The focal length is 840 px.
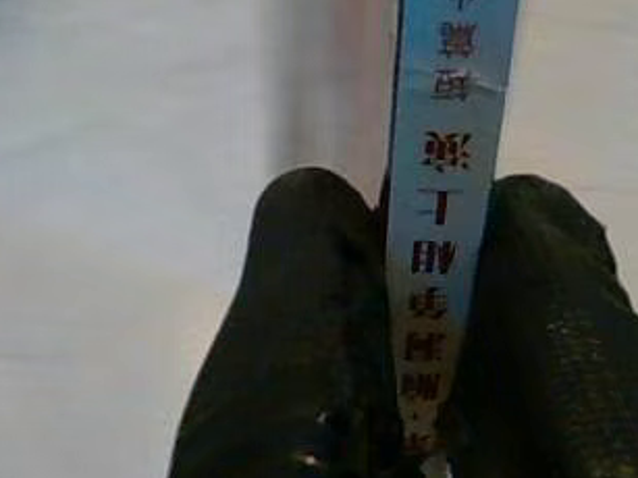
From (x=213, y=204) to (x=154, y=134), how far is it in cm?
5.6

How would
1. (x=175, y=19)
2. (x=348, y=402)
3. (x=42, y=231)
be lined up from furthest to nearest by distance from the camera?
(x=175, y=19) > (x=42, y=231) > (x=348, y=402)

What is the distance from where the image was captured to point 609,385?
0.063 m

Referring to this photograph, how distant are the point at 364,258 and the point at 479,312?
1.1cm

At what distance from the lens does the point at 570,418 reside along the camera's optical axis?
0.062m

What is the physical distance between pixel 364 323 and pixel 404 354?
13 millimetres

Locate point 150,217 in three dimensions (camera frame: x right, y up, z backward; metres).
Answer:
(-0.069, 0.009, -0.348)

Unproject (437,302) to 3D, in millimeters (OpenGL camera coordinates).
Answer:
(11, -6, -79)

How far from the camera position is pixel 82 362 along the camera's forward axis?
304 mm

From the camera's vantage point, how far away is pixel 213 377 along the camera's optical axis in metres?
0.068

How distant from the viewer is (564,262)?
73 mm

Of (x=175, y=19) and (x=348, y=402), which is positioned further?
(x=175, y=19)

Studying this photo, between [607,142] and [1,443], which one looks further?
[607,142]

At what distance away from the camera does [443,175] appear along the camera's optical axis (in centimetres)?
7.2

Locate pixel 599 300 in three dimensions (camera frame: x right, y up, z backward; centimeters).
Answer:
(2.3, -0.5, -7.0)

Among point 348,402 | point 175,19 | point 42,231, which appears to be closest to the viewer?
point 348,402

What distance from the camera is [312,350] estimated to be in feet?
0.216

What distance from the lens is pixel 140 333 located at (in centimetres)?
31.0

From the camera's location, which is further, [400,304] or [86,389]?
[86,389]

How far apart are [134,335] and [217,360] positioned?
0.248 metres

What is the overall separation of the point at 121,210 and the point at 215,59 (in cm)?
11.0

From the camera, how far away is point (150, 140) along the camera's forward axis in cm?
38.2
